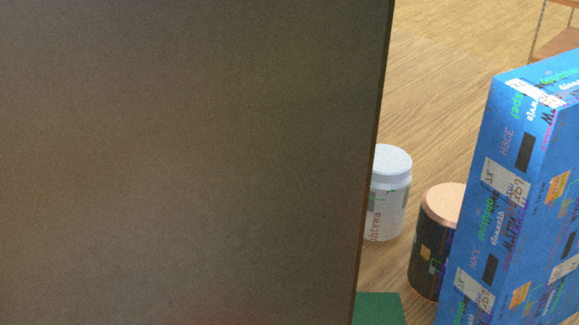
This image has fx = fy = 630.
How distant is the spot at [521, 280] from the jar @ [388, 193]? Report lengths in cm. No need to be exact. 19
Depth to the spot at [317, 243], please. Report lengths in cm. No need to be exact. 31
What's the depth to the jar @ [388, 193]? Report lengths in cm. No need to be exact. 69
From where this photo was taken, how far away is the spot at [80, 171]? Report lengths in cm. No need to be exact. 28
Report the depth value at the spot at [553, 286]. Report lengths in cm. No need to be exact. 58
